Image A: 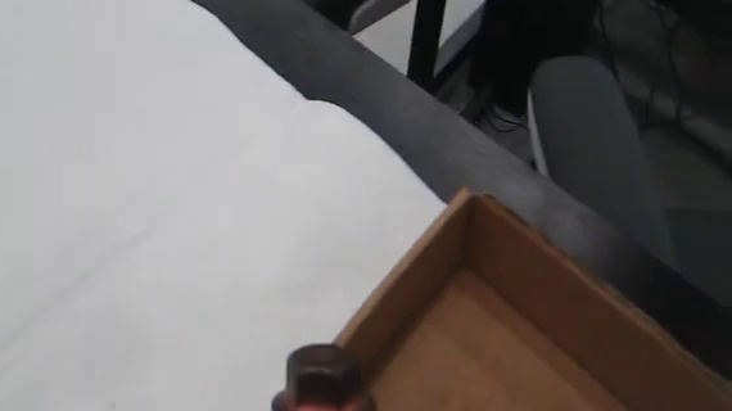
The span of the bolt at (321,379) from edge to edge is 1.3 cm.
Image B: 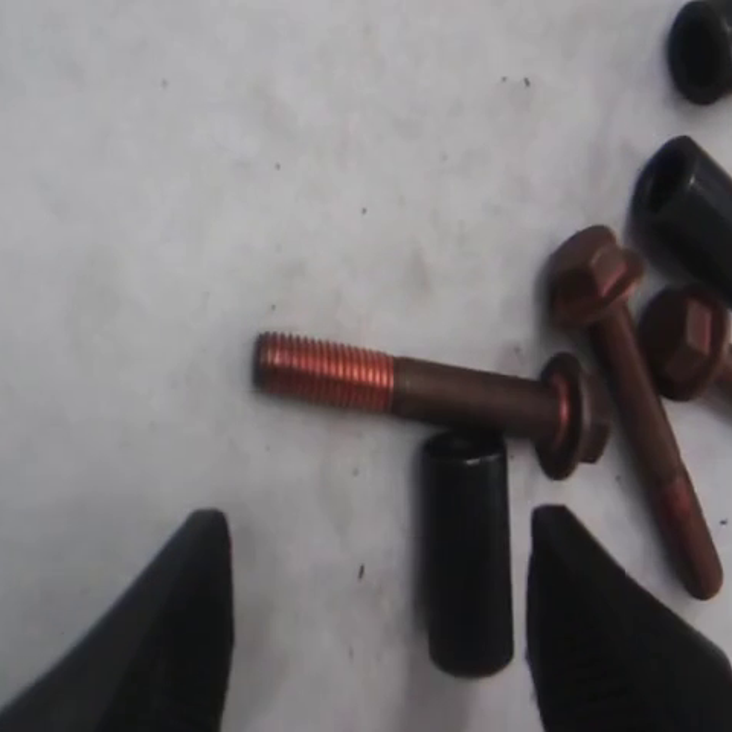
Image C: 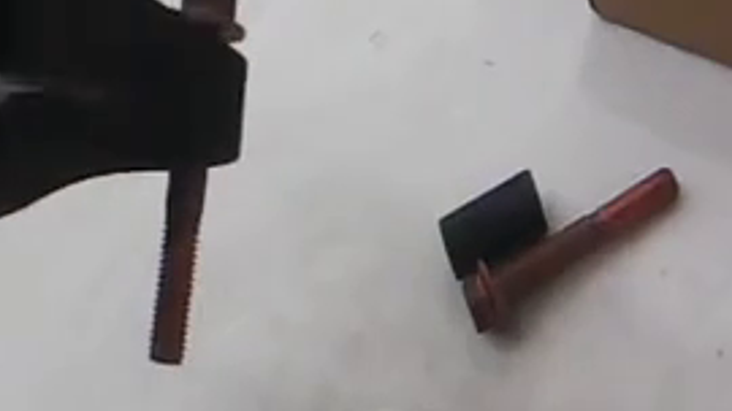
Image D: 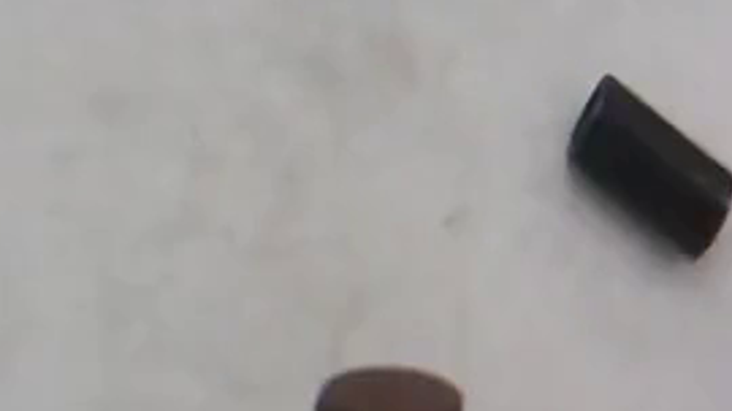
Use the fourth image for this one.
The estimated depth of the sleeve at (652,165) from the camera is 25.8 cm.
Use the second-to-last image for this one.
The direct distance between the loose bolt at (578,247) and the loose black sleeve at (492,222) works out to 2.5 cm.
